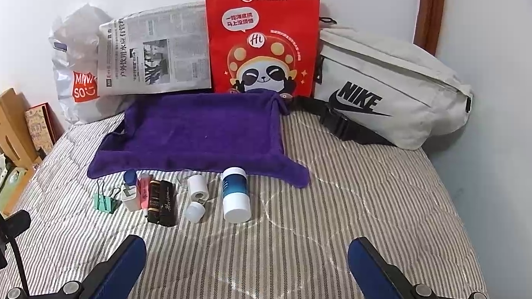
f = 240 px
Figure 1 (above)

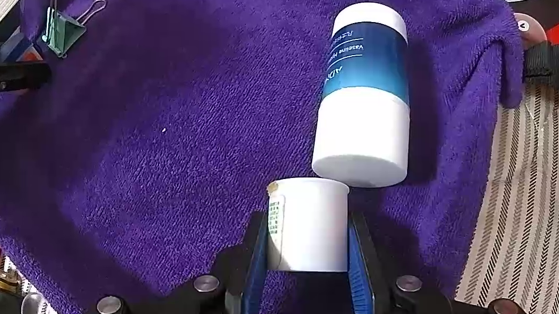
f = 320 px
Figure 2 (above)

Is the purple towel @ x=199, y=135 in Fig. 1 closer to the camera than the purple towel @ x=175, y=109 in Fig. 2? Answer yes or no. No.
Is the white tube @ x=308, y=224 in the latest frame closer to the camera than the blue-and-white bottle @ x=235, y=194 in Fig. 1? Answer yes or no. Yes.
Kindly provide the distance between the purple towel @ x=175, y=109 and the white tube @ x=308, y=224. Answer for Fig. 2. Approx. 9.1cm.
